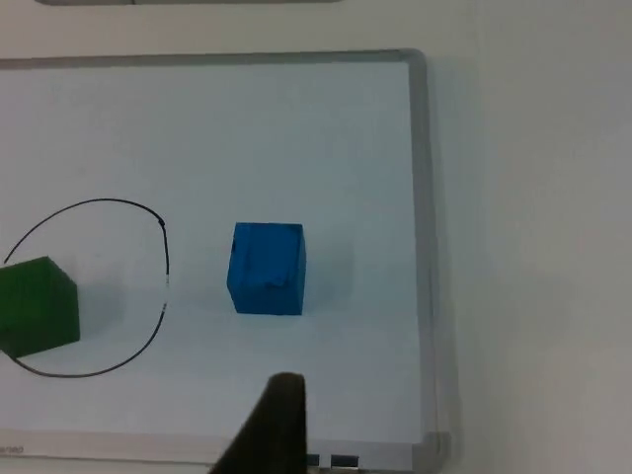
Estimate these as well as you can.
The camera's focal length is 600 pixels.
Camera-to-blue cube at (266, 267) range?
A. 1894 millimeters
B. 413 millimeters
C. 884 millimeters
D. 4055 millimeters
B.

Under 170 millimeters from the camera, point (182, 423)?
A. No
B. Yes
A.

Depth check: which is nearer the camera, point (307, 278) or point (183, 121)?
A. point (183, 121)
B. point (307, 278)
B.

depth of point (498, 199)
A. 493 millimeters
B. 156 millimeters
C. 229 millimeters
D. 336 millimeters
A.

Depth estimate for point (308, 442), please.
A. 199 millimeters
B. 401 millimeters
B.

